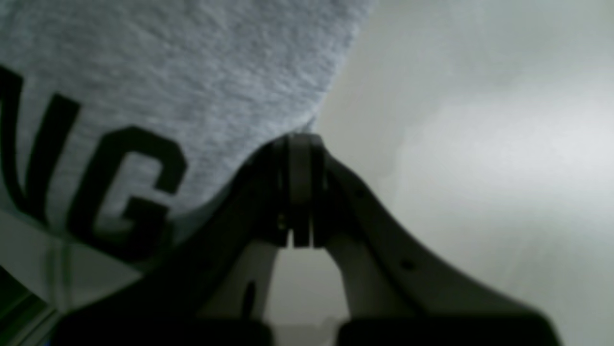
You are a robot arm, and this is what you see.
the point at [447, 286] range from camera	52 millimeters
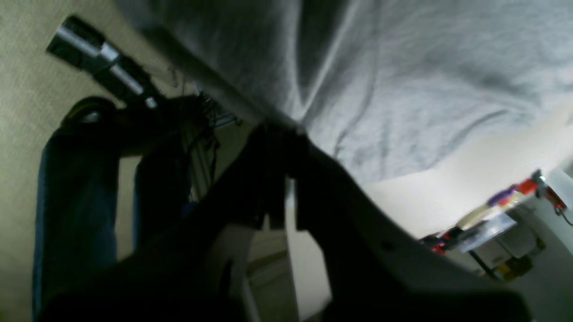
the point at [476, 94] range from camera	220 millimeters
